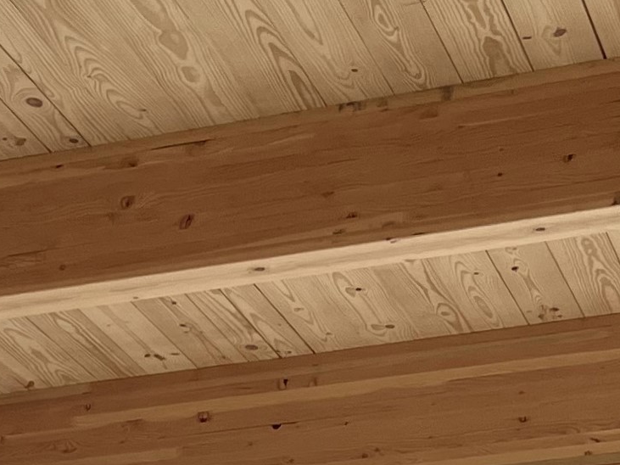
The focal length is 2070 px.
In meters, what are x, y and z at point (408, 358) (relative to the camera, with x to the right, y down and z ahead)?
(0.24, 0.31, 5.15)

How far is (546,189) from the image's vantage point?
384 cm

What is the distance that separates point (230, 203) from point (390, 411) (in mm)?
1225

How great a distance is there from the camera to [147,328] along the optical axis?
5.12 metres

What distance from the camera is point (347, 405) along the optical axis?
17.1 feet

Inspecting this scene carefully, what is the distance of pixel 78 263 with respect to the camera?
4.19m

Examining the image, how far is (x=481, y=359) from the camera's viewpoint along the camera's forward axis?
5.08m

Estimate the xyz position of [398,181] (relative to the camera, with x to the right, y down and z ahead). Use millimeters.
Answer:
(168, -98, 3962)

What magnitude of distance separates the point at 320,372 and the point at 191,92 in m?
1.38

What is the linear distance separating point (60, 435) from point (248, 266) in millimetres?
1514

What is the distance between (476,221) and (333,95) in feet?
1.26

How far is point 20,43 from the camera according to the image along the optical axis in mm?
3839

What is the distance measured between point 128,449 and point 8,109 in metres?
1.50

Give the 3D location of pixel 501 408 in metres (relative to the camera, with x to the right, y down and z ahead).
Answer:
(0.47, 0.43, 5.06)

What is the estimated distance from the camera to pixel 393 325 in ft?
16.7

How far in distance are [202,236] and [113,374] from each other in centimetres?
137

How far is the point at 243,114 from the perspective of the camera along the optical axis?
13.5 feet

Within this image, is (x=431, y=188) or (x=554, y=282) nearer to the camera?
(x=431, y=188)

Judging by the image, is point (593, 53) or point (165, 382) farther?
point (165, 382)

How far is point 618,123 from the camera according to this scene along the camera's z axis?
381 centimetres
